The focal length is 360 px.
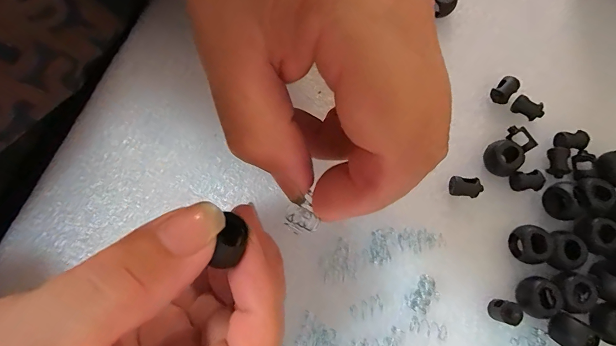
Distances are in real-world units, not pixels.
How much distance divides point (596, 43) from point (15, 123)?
1.058 feet

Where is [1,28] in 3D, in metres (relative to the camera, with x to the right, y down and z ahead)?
(-0.122, -0.058, 0.143)

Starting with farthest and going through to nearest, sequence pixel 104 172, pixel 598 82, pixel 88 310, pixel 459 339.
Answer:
1. pixel 598 82
2. pixel 104 172
3. pixel 459 339
4. pixel 88 310

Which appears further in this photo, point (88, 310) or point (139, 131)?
point (139, 131)

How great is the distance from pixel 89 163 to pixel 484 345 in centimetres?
21.1

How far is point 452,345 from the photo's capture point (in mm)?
163

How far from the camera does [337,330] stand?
0.164 m

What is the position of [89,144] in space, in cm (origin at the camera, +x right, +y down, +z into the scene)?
(-11.4, -1.5, 18.8)

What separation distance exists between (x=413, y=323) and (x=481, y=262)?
46 mm

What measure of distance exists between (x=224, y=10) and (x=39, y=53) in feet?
0.374

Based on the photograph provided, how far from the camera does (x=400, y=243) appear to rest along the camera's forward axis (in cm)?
17.3

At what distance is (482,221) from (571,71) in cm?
13.6

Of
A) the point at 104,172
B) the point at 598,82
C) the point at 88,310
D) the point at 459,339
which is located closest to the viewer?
the point at 88,310

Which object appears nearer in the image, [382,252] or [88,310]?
[88,310]

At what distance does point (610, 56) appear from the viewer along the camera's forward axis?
22.6cm

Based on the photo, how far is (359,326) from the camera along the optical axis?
0.539 ft

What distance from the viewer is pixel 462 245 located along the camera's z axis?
177mm

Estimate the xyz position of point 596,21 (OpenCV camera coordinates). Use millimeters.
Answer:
(178, -93, 222)

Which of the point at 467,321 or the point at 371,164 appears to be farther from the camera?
the point at 467,321

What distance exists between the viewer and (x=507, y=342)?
0.163m

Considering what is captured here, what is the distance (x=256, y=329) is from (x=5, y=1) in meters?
0.155

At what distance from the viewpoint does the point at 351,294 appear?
0.167m

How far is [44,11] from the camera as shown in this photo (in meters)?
0.153
